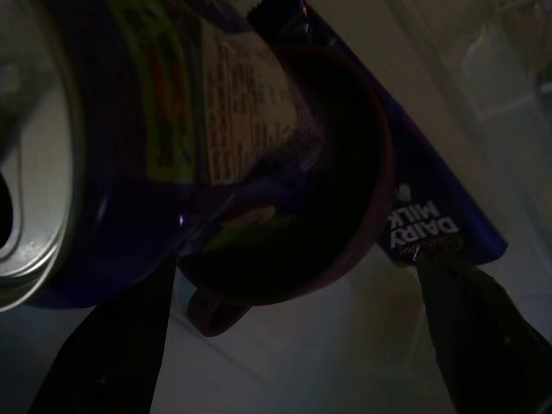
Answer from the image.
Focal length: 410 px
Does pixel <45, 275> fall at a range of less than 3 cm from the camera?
No
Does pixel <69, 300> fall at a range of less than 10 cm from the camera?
Yes
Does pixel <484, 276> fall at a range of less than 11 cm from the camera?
Yes
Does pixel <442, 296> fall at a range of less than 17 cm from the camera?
Yes
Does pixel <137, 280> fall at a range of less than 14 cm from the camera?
Yes
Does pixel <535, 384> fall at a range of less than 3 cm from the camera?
No
